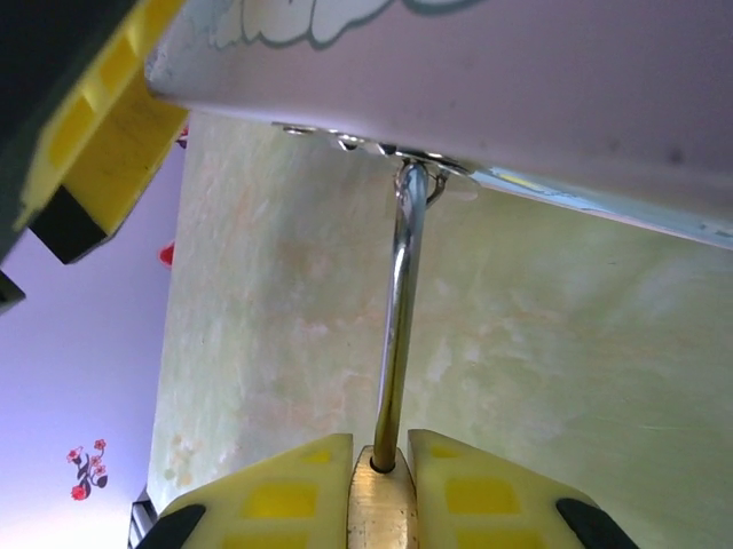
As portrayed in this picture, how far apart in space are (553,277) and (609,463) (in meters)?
0.044

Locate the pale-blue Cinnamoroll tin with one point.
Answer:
[493,68]

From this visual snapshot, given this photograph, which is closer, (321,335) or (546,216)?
(546,216)

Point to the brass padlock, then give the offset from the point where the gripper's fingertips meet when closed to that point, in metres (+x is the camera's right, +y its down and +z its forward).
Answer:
(383,516), offset (0.000, 0.002, -0.023)

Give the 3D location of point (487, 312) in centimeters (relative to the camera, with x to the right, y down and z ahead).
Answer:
(3.4, 1.1, 12.9)

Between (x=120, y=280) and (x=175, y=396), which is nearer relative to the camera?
(x=175, y=396)

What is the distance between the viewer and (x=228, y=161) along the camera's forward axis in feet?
1.271

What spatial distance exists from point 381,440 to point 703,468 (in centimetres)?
6.1

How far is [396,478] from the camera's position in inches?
2.93

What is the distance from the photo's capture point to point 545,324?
4.45 inches

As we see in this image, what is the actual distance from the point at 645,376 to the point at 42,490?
2.113 ft

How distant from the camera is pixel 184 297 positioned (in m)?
0.458

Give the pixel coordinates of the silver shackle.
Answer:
[396, 320]

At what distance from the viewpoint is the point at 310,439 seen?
20.7cm

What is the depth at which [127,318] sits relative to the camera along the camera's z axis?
0.577 meters

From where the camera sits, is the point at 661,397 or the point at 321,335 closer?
the point at 661,397

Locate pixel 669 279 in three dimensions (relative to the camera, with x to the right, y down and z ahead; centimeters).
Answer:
(6.2, 0.1, 9.1)

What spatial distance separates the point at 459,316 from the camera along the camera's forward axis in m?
0.138

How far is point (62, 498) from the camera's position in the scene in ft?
1.701

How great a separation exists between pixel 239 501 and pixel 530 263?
9.0 centimetres
